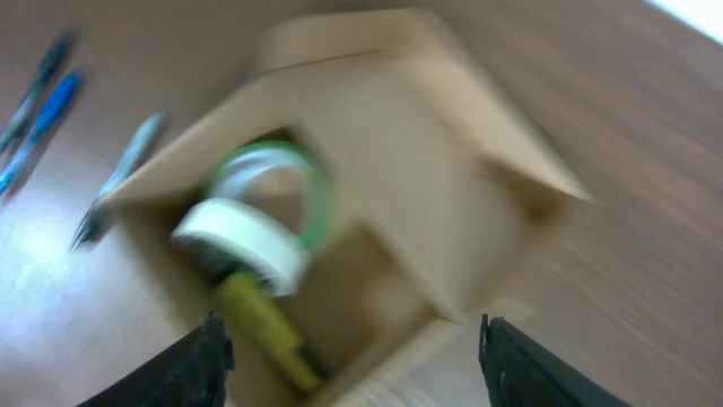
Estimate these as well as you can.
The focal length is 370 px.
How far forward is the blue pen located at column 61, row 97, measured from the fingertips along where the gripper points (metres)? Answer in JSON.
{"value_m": 0.292}
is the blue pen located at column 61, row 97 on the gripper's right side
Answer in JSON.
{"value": false}
